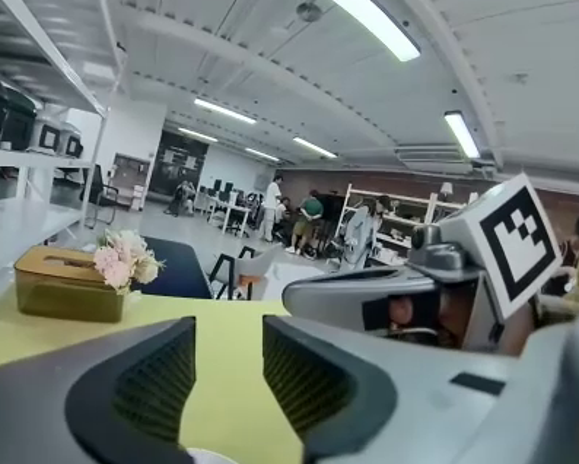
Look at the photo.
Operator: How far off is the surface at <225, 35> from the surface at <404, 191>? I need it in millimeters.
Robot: Straight line: 4321 mm.
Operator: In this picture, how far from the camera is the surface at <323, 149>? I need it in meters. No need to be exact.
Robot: Somewhere near 4.96 m.
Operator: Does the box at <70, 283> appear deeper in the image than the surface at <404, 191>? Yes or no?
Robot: No.
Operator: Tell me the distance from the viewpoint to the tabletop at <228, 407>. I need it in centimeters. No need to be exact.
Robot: 29 cm or so.
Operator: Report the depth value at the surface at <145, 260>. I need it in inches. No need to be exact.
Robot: Close to 14 in.
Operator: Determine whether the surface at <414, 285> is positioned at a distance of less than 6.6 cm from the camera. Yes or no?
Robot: No.
